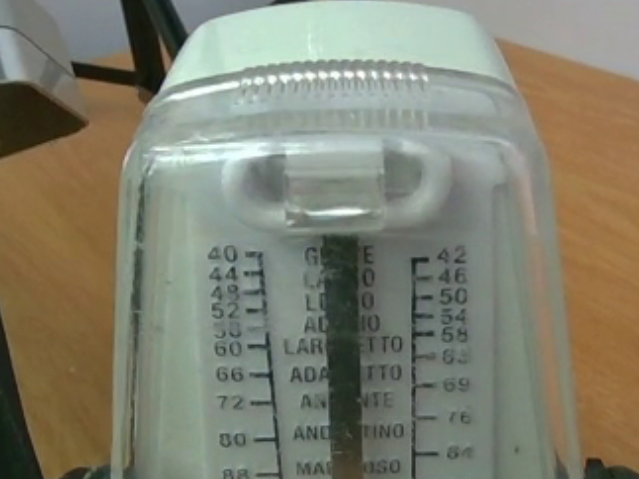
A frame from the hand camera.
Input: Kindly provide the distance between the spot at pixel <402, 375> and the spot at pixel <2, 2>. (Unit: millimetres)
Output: 94
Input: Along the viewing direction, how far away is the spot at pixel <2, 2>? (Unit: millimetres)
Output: 129
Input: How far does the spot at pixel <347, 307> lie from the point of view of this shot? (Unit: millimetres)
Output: 80
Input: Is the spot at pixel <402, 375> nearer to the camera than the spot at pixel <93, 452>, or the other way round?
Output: spot at pixel <402, 375>
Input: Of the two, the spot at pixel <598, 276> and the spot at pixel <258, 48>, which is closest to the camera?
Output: spot at pixel <258, 48>
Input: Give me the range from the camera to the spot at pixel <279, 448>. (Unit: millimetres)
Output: 84
